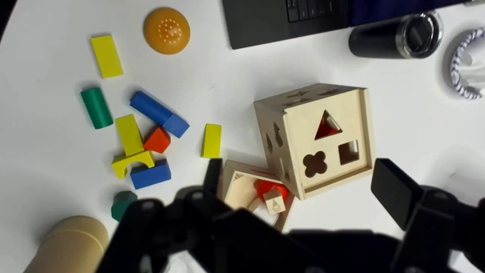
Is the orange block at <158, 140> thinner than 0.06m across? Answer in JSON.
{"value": true}
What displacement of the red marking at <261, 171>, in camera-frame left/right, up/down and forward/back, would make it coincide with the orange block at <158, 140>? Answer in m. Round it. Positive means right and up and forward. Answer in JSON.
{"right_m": -0.17, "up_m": 0.06, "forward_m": -0.07}
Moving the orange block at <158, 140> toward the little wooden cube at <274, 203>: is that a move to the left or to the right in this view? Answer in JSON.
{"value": "right"}
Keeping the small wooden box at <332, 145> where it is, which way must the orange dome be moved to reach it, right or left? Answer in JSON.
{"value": "right"}
